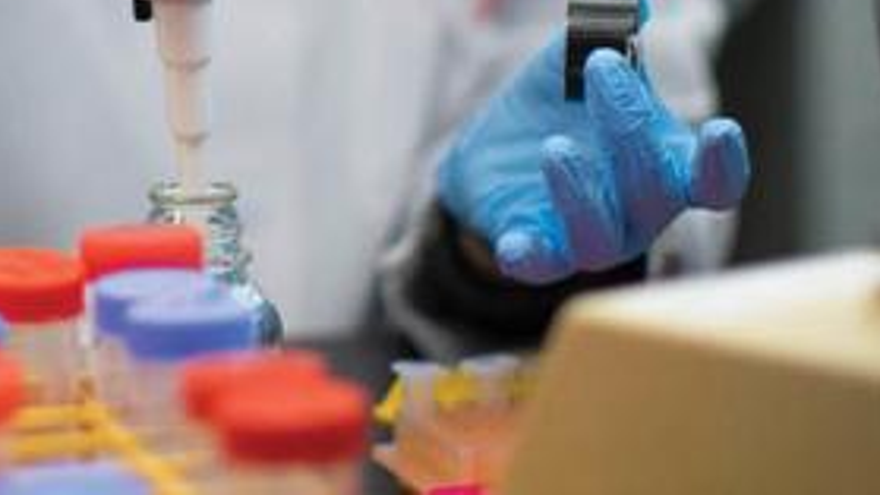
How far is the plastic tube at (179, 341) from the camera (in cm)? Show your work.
Opposite edges: (189, 275), (189, 445)
Real span: about 4.3 cm
Span in pixels = 445 - 275 = 170 px
Focal length: about 3520 px
Depth = focal length * real span / span in pixels = 3520 * 4.3 / 170 = 89.0 cm
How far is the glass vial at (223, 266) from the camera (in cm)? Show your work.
Opposite edges: (150, 190), (283, 335)
Real span: about 5.9 cm
Span in pixels = sqrt((283 - 150)^2 + (335 - 190)^2) = 197 px
Depth = focal length * real span / span in pixels = 3520 * 5.9 / 197 = 105.4 cm
